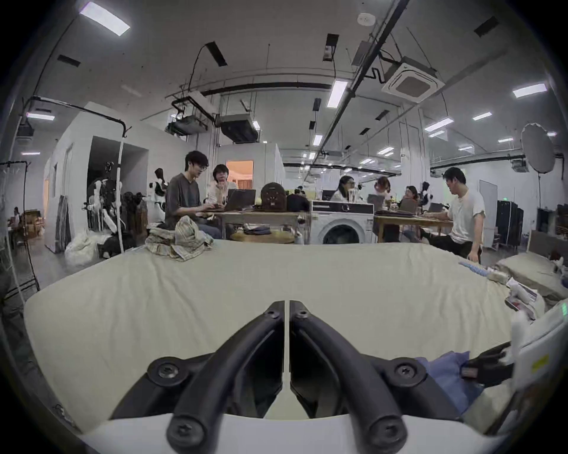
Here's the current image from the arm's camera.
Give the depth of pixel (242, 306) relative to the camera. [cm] About 37.9 centimetres.
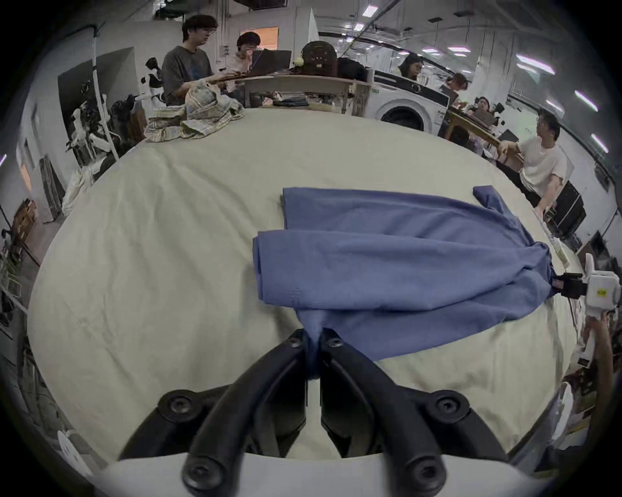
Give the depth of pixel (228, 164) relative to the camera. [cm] About 29.6 centimetres.
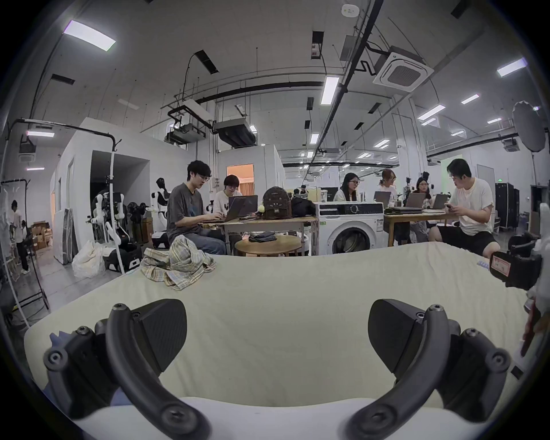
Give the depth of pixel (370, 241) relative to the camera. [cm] About 123.6 centimetres.
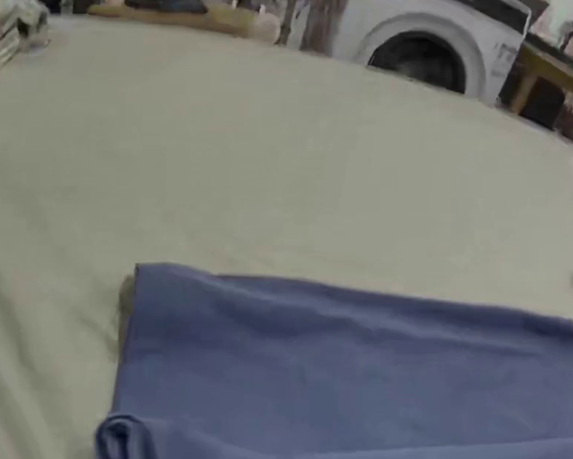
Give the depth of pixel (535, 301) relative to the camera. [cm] About 35.6 centimetres.
